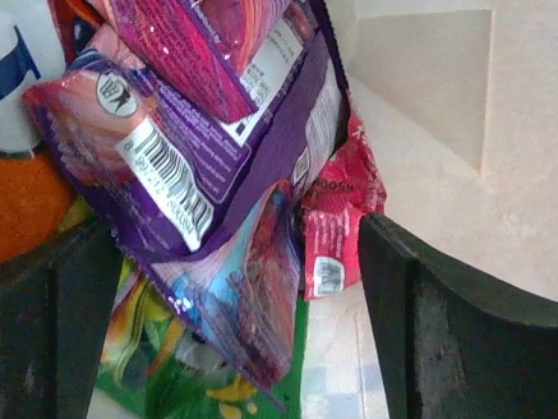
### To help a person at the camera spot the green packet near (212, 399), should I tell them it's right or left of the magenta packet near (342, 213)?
left

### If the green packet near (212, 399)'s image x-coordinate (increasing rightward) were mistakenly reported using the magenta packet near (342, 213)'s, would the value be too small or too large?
too large

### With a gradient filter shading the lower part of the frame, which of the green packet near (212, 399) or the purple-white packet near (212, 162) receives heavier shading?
the green packet

